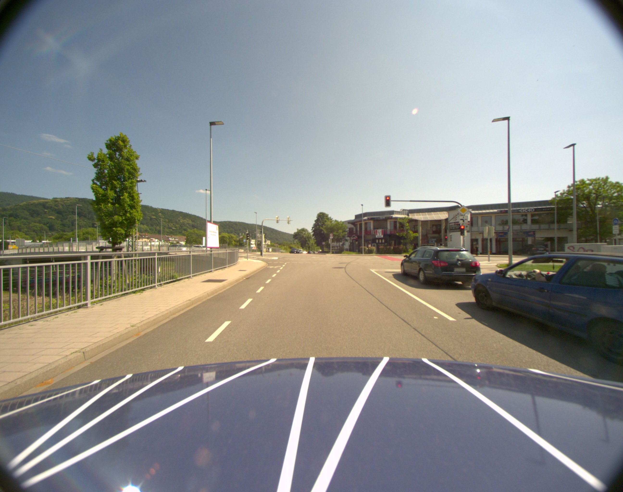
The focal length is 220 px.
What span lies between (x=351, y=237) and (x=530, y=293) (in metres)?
44.8

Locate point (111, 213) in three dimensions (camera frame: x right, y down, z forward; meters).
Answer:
(-7.03, -1.21, 7.66)

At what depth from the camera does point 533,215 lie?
4003cm

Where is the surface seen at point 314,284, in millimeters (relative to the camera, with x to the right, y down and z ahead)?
(90, 1576, 9528)

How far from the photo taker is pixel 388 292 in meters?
7.76

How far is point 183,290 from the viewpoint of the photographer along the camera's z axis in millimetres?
8163

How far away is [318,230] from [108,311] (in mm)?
60518

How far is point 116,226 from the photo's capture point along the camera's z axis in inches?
294

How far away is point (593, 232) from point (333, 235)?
3733 cm

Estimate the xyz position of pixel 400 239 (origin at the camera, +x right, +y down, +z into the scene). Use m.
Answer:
(18.08, -1.77, 45.02)

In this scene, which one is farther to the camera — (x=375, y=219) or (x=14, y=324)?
(x=375, y=219)

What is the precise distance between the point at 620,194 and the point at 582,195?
10.7ft

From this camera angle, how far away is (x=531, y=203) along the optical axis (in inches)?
1439

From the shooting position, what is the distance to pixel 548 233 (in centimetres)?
3580

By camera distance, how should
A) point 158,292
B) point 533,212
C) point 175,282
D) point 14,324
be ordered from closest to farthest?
point 14,324
point 158,292
point 175,282
point 533,212

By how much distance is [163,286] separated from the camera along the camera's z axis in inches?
324

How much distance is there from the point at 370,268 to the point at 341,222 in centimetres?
3269

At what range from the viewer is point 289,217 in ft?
118

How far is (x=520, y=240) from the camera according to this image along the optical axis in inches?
1553

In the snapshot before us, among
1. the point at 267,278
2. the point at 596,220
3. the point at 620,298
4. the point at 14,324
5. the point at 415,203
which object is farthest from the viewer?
the point at 596,220

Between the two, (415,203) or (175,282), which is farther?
(415,203)

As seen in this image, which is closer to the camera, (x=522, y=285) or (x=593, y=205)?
(x=522, y=285)

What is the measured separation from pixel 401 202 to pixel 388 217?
2549cm
